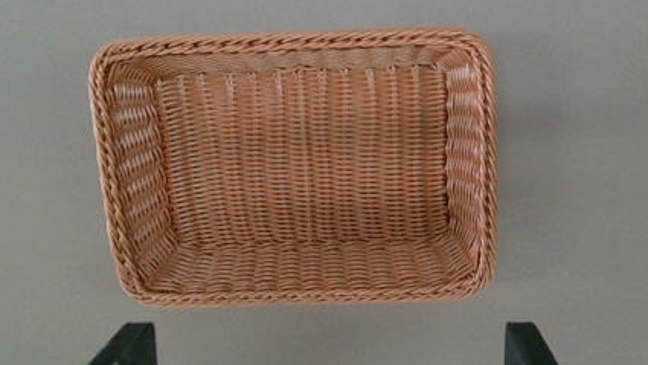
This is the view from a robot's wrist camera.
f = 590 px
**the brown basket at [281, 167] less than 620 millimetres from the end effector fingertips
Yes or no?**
Yes.

